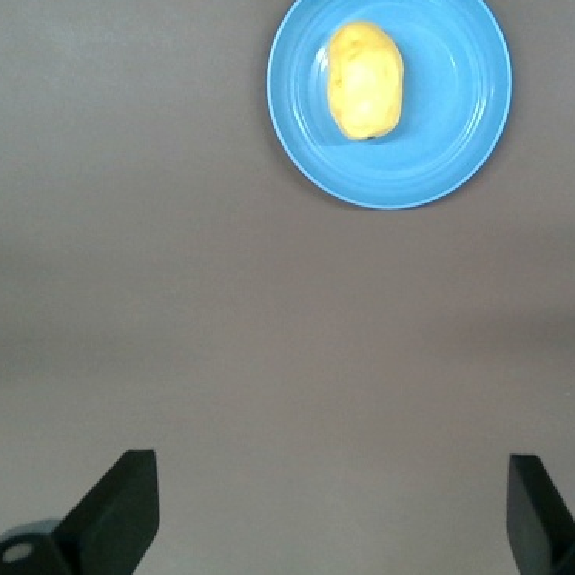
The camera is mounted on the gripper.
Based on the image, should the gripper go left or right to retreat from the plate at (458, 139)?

Left

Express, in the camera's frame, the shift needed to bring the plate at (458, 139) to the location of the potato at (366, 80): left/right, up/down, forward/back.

0.078 m to the left, 0.035 m up and 0.053 m back

